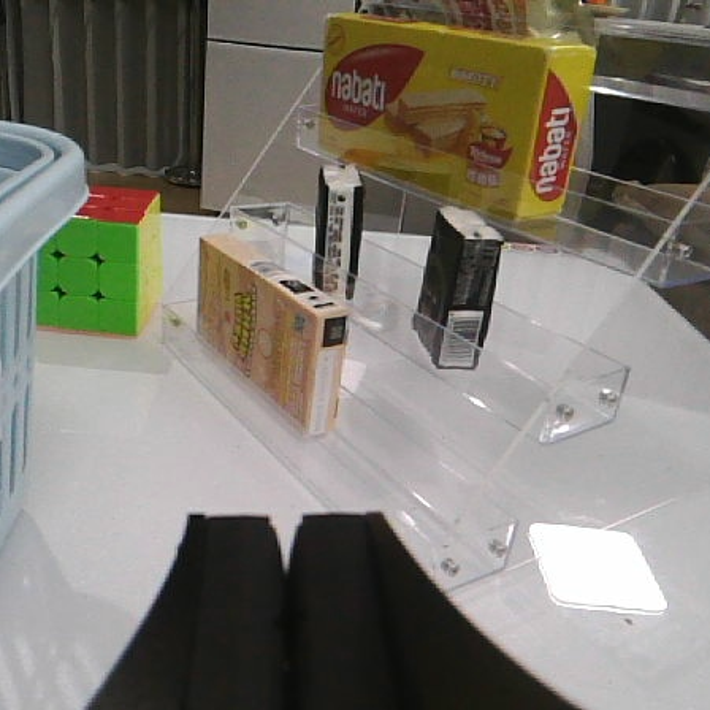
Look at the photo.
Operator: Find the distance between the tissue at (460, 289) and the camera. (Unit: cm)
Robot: about 39.7 cm
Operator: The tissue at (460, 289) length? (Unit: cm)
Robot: about 8.1 cm
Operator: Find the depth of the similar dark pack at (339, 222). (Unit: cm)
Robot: about 47.6 cm
